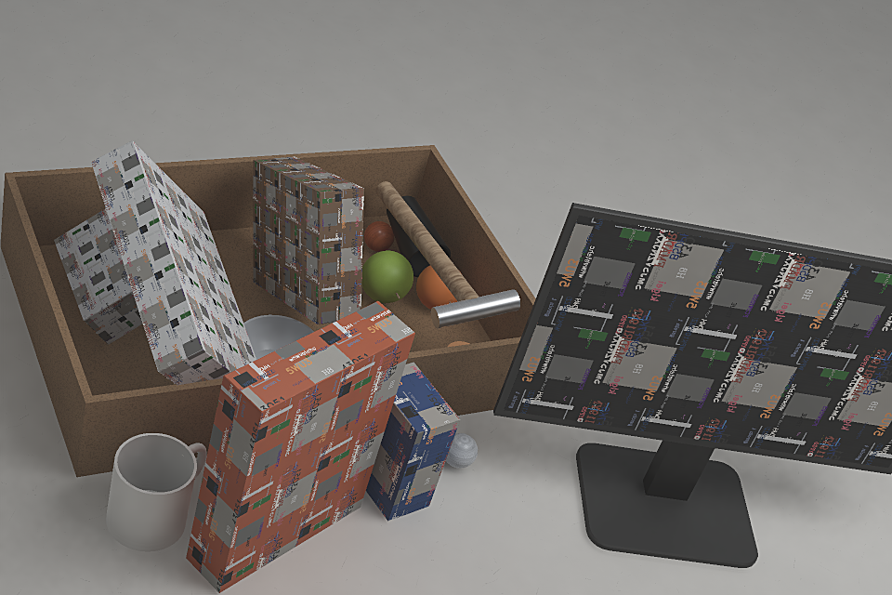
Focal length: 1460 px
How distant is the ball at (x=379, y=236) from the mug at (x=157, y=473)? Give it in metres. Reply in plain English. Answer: Straight-line distance, the mug at (x=157, y=473) to the ball at (x=379, y=236): 0.54 metres.
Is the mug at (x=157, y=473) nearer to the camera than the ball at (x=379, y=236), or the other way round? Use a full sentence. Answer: For the ball at (x=379, y=236) versus the mug at (x=157, y=473), closer to the camera is the mug.
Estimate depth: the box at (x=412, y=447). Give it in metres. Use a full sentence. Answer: The box at (x=412, y=447) has a depth from the camera of 1.62 metres.
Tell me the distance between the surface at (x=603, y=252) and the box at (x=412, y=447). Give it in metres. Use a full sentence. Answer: The box at (x=412, y=447) lies at a distance from the surface at (x=603, y=252) of about 0.30 metres.
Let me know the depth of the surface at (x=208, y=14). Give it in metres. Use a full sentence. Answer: The surface at (x=208, y=14) lies at roughly 2.42 metres from the camera.
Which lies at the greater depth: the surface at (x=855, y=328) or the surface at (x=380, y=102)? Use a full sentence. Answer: Of the pair the surface at (x=855, y=328) and the surface at (x=380, y=102), the one farther out is the surface at (x=380, y=102).
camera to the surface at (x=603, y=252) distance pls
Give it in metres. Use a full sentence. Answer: As far as I can tell, the surface at (x=603, y=252) is 1.55 metres from the camera.
